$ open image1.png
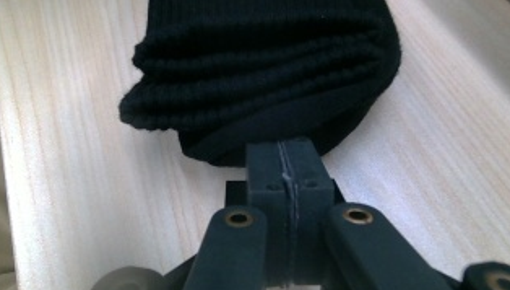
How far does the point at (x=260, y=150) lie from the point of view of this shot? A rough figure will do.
0.09 m

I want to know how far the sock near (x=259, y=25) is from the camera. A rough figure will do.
0.10 m

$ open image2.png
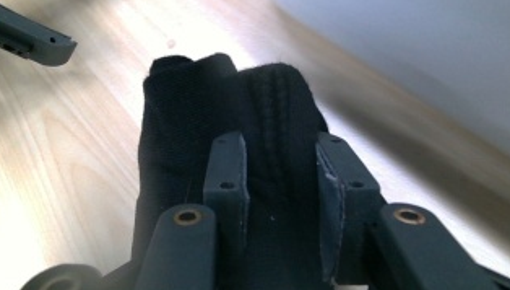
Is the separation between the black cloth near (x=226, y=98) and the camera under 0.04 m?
No

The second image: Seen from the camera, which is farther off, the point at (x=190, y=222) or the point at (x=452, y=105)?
The point at (x=452, y=105)

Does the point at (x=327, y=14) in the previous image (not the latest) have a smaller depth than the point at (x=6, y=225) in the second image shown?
Yes

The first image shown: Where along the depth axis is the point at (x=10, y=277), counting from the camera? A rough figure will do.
0.24 m

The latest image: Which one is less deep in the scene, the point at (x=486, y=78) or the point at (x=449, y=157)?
The point at (x=486, y=78)

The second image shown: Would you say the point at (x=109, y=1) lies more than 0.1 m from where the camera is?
Yes

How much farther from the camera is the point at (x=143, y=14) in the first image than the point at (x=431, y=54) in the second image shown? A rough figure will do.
0.04 m

